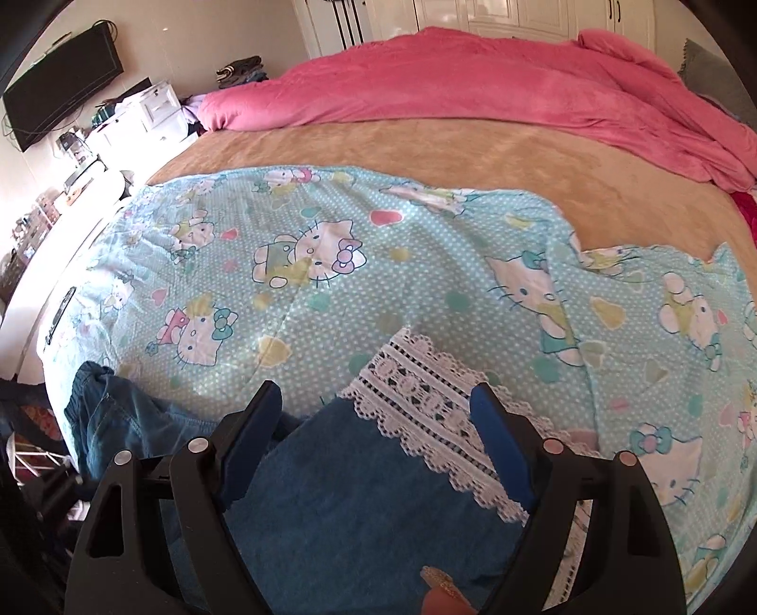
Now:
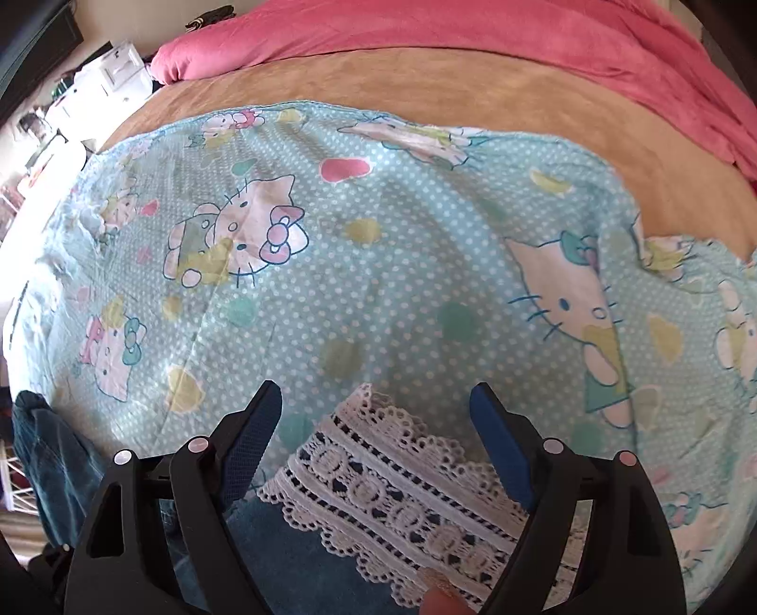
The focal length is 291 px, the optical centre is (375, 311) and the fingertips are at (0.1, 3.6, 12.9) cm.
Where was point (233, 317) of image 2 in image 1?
[314, 305]
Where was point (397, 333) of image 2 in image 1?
[423, 307]
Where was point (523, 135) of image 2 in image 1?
[501, 191]
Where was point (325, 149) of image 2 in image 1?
[371, 203]
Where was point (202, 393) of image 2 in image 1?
[290, 351]
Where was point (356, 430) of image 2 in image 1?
[402, 347]
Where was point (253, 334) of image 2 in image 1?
[330, 313]
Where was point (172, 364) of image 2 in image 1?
[264, 335]
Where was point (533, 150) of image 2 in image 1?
[508, 201]
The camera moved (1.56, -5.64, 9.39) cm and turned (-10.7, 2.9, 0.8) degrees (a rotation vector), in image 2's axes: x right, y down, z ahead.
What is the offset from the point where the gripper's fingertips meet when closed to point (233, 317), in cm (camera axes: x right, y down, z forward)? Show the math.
In image 1: (314, 305)
Lens distortion: small
With the camera's turn undone = (314, 305) rotated by (10.7, -2.9, -0.8) degrees = (296, 250)
Parallax in y = 250 - 317 = -67 px
Pixels from centre = 250 - 311 = -61 px
Depth = (focal length * move down - pixels from centre * move ahead) / parallax = (291 * (-5.64) - (-61) * 9.39) / (-67) = (-1641.24 - (-572.79)) / (-67) = -1068.45 / (-67) = 15.9 cm
Right of the camera ~ -8.5 cm
Down from the camera ~ 0.4 cm
Offset = (right, down, depth) - fingertips = (-8.5, 0.4, 15.9) - (0.1, 3.6, 12.9) = (-8.6, -3.2, 3.0) cm
Would closing now pinch that exact spot? no
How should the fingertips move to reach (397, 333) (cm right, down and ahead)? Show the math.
In image 1: (423, 307)
Lens distortion: small
With the camera's turn undone = (423, 307) rotated by (10.7, -2.9, -0.8) degrees = (408, 251)
Parallax in y = 251 - 333 = -82 px
Pixels from centre = 251 - 311 = -60 px
Depth = (focal length * move down - pixels from centre * move ahead) / parallax = (291 * (-5.64) - (-60) * 9.39) / (-82) = (-1641.24 - (-563.4)) / (-82) = -1077.84 / (-82) = 13.1 cm
Right of the camera = (x - centre x) * depth / focal length = (397 - 375) * 13.1 / 291 = 1.0 cm
Down from the camera = (y - centre y) * depth / focal length = (333 - 311) * 13.1 / 291 = 1.0 cm
Offset = (right, down, depth) - fingertips = (1.0, 1.0, 13.1) - (0.1, 3.6, 12.9) = (0.9, -2.6, 0.2) cm
Would closing now pinch that exact spot? no
